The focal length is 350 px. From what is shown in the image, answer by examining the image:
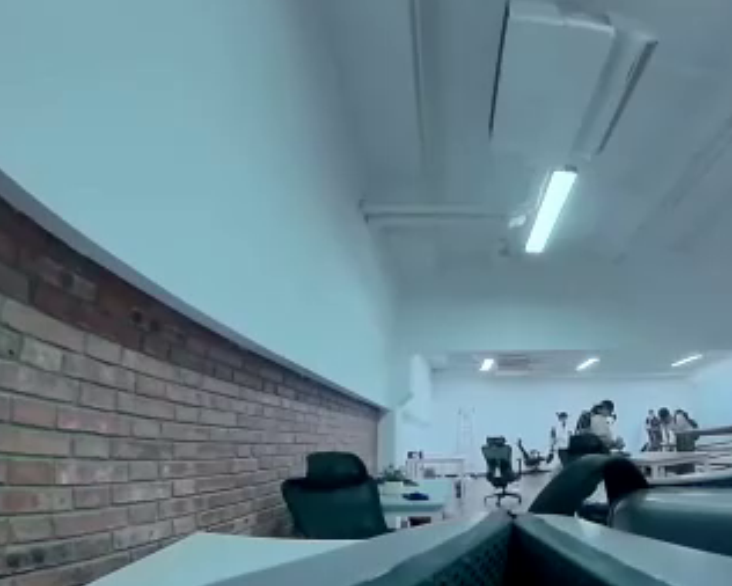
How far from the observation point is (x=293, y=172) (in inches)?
65.77

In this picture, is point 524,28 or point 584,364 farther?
point 584,364

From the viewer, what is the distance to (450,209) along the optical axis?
8.856 feet

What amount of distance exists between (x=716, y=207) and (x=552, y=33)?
3024 mm

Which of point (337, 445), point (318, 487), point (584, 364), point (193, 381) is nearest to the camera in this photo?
point (193, 381)

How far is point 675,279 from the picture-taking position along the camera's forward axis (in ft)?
10.14

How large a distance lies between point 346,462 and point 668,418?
14.129ft

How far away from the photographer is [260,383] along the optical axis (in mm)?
1624

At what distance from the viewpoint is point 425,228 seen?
347.1cm

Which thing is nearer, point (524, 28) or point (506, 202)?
point (524, 28)

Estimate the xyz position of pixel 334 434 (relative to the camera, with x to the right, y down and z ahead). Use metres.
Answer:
(-0.261, 0.983, 2.464)

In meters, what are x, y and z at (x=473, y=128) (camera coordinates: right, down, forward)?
(0.722, -1.253, 2.477)

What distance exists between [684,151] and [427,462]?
5056 millimetres

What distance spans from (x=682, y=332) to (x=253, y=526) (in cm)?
434.8

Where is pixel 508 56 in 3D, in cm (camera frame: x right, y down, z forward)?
(57.6, -115.5, 145.5)

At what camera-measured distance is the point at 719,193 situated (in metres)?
2.29

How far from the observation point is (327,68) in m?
1.90

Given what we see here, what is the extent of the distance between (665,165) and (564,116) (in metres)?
1.62

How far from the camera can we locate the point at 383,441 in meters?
3.66

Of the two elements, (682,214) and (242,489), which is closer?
(242,489)

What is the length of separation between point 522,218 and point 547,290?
1.41m

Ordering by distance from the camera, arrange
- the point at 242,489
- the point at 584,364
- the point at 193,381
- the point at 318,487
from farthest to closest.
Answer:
the point at 584,364, the point at 318,487, the point at 242,489, the point at 193,381

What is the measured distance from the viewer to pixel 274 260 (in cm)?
153.3
